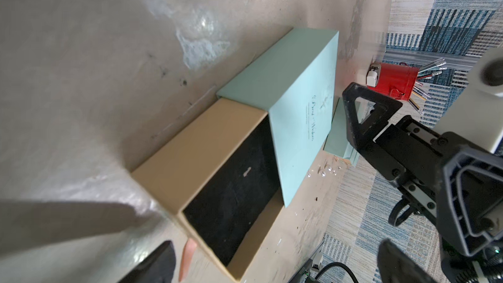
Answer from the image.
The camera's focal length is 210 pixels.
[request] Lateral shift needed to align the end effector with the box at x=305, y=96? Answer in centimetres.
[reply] Right: 1.7 centimetres
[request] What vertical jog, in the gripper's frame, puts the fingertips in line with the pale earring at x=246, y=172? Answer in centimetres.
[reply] Up: 2.1 centimetres
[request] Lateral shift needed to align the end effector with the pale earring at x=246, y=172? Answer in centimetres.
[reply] Left: 1.6 centimetres
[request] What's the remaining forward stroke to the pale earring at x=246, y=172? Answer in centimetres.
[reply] Approximately 2.6 centimetres
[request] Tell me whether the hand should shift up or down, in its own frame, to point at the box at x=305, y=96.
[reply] Up
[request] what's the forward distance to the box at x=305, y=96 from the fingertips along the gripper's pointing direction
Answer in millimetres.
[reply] Approximately 59 millimetres
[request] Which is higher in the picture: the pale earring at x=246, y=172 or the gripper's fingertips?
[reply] The pale earring at x=246, y=172
